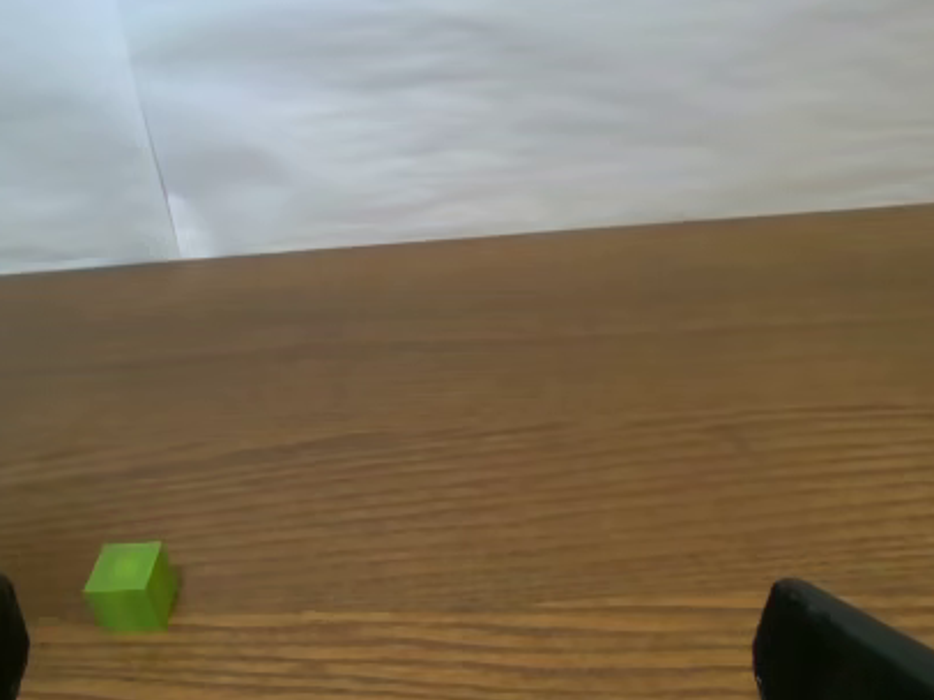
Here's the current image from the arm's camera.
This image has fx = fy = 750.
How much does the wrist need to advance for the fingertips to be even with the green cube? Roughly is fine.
134 millimeters
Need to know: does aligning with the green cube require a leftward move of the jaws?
yep
